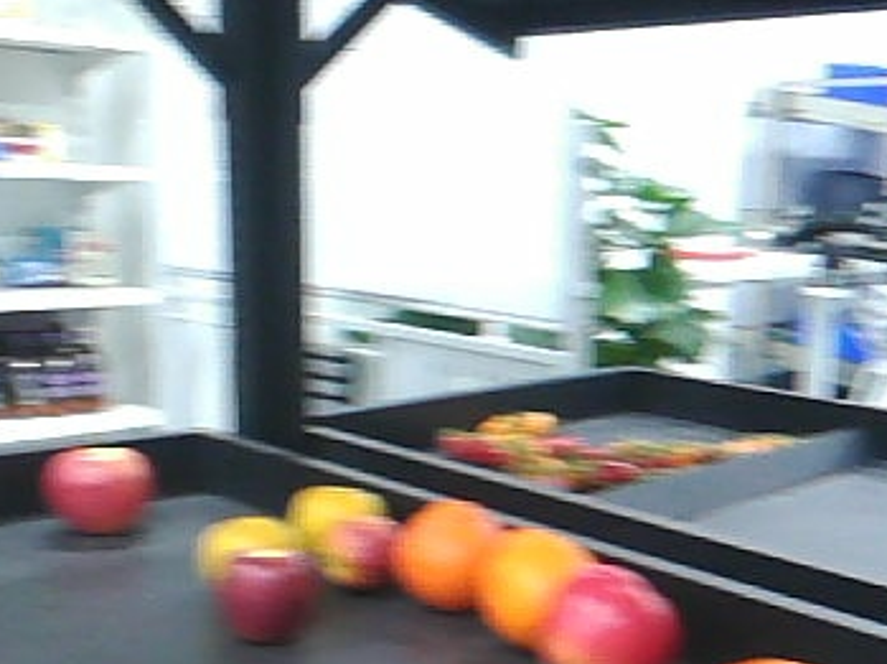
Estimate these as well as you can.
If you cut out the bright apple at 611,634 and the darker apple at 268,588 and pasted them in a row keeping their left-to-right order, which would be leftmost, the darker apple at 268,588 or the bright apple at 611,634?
the darker apple
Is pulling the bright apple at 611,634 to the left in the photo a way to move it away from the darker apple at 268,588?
no
